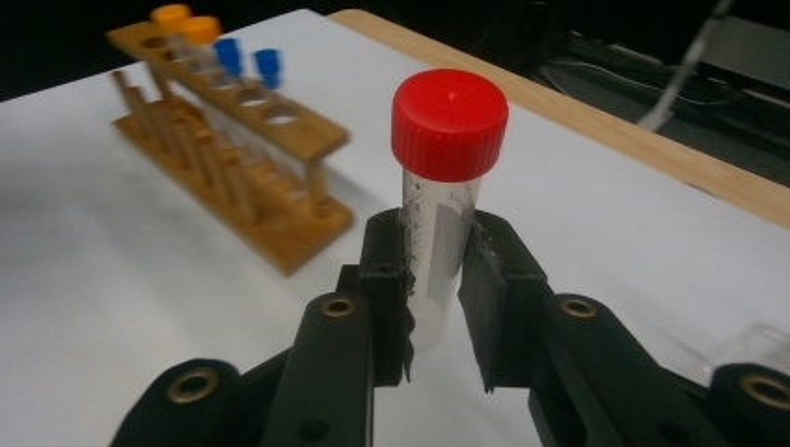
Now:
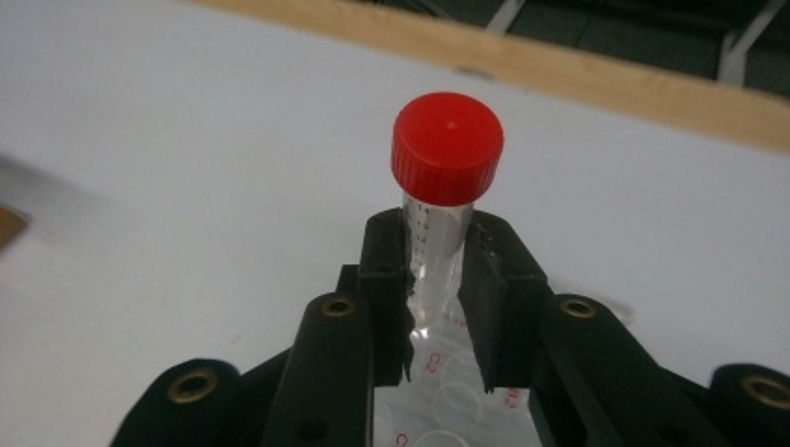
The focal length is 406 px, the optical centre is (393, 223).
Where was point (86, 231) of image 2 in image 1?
hidden
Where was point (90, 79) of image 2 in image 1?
[384, 121]
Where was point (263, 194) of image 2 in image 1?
[535, 250]
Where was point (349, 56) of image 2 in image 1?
[595, 152]
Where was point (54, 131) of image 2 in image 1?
[363, 156]
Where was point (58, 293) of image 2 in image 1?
hidden
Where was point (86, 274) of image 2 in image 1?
hidden
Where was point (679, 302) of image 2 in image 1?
out of view
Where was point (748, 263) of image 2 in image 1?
out of view
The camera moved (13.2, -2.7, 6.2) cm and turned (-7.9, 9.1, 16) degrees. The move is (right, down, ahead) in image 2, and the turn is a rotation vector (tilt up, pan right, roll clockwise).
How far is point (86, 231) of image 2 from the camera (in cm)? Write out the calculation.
In image 1: hidden, so can't triangulate
Estimated depth: about 23.3 cm
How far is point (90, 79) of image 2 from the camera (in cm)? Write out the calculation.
In image 1: (384, 121)
Lens distortion: small
Without the rotation = (384, 121) rotated by (7.9, -9.1, -16) degrees = (279, 73)
Shift in x = 279 - 90 = 189 px
Pixels from centre = 279 - 393 = -114 px
Depth = (focal length * move right - pixels from centre * move ahead) / shift = (406 * 13.2 - (-114) * 6.2) / 189 = (5359.2 - (-706.8)) / 189 = 6066 / 189 = 32.1 cm
